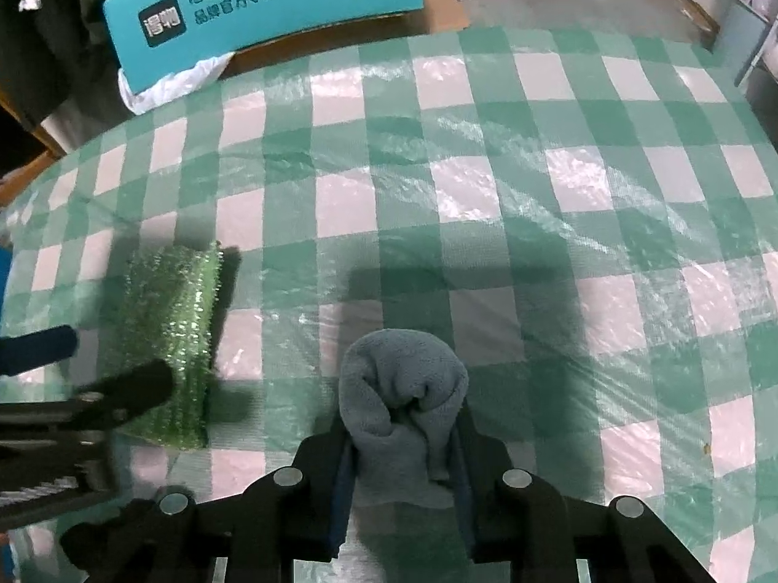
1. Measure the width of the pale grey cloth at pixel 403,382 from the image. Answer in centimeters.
3.1
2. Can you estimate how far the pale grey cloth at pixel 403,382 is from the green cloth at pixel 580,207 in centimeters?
12.7
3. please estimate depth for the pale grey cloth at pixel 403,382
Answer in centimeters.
10.0
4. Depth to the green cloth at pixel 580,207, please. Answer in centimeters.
16.4
